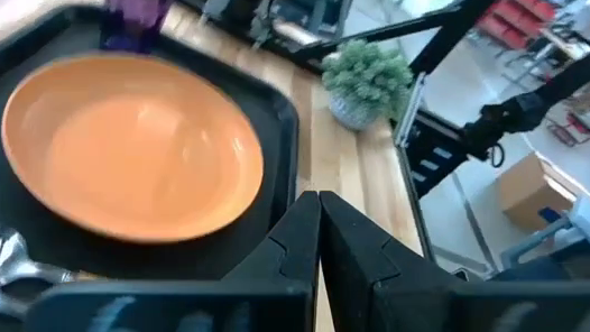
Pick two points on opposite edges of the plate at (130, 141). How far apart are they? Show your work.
Physical size: about 24.6 cm
Edges: (6, 105), (258, 189)
Size in pixels = sqrt((258 - 6)^2 + (189 - 105)^2) = 266 px
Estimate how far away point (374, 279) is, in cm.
6.0
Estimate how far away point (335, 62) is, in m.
0.60
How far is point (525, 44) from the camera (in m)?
4.85
